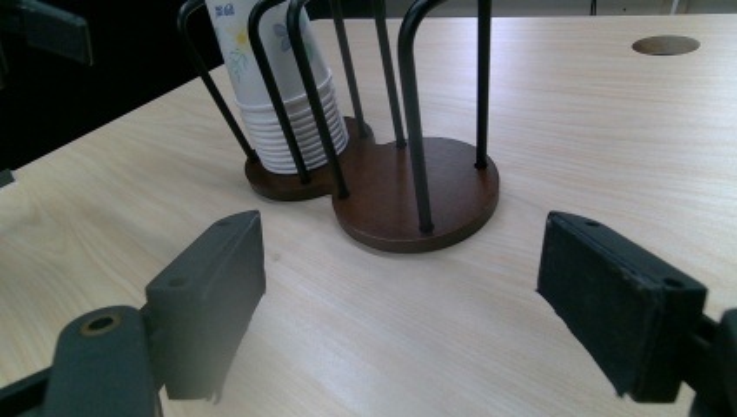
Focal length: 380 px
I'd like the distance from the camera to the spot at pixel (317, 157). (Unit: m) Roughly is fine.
0.27 meters
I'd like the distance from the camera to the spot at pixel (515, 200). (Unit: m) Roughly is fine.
0.23 meters
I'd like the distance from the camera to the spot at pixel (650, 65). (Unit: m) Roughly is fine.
0.32 meters
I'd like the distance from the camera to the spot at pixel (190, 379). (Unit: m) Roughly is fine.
0.07 meters
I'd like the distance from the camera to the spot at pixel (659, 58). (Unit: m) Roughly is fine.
0.33 meters
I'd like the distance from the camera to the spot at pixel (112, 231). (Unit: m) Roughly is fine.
0.29 meters
